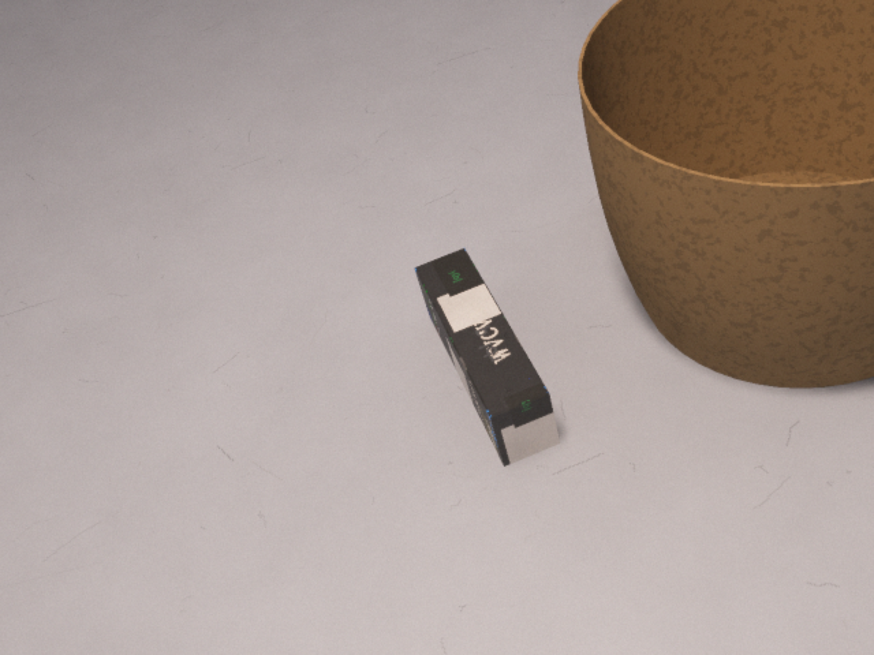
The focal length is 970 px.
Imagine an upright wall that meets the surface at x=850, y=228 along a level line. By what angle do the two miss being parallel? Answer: 2 degrees
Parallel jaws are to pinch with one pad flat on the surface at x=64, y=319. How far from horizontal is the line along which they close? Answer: 90 degrees
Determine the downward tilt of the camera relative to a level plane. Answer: 45 degrees
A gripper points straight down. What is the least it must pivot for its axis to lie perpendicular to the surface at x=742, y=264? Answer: 86 degrees
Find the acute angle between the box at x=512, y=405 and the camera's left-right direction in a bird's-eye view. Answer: 71 degrees
